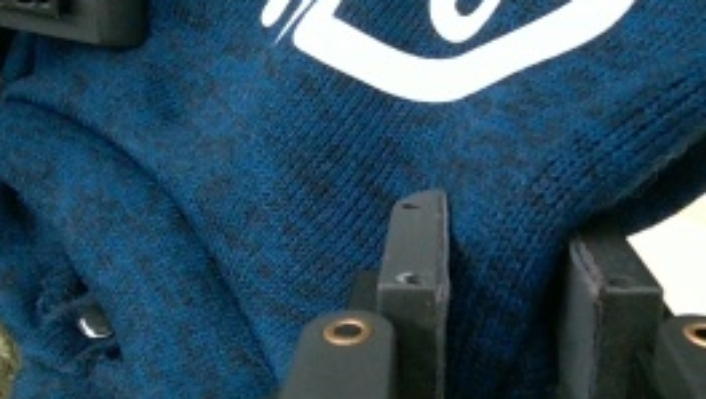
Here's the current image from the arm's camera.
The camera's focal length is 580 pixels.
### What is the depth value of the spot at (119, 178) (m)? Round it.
0.17

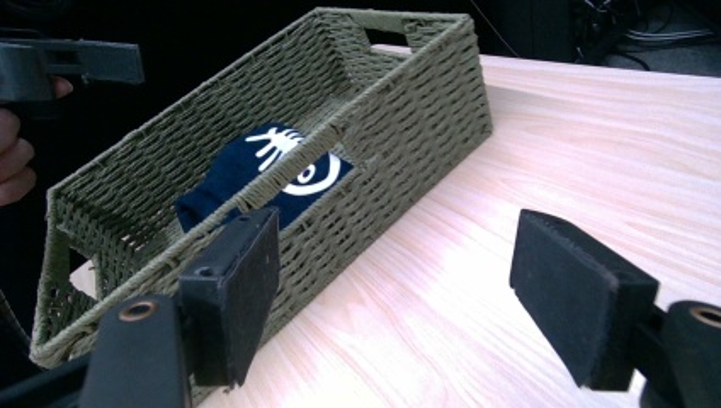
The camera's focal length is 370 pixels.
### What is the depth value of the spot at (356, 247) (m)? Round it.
0.32

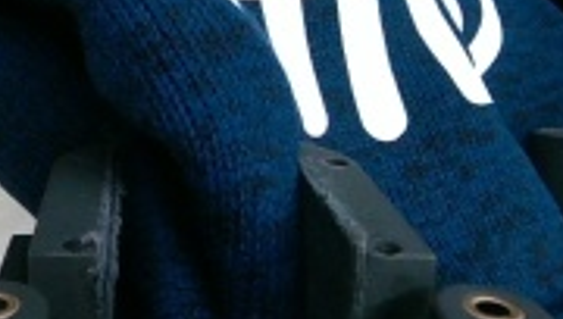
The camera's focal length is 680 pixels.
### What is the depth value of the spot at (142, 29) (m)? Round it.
0.09

